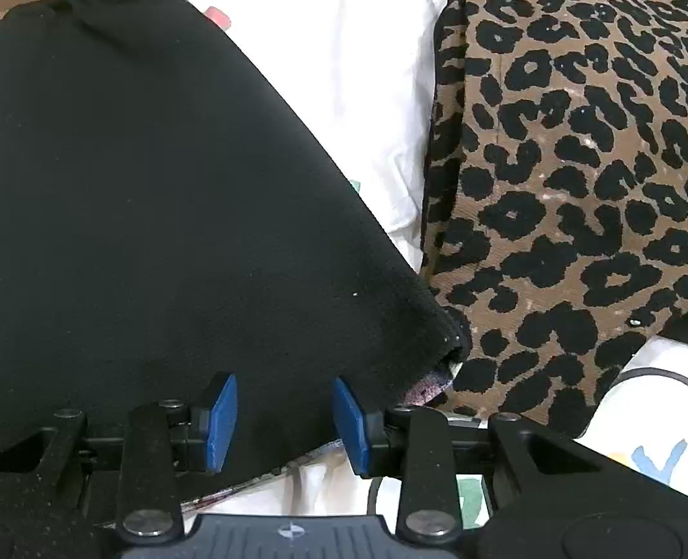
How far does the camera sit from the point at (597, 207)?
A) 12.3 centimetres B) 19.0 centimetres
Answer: B
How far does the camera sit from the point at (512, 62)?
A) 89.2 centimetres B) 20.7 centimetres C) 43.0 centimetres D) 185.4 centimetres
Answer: B
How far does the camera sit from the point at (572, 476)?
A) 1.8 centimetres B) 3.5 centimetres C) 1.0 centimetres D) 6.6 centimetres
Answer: D
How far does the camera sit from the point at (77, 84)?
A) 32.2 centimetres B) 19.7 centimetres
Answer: A
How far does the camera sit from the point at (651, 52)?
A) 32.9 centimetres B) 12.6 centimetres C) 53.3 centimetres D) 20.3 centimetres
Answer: D
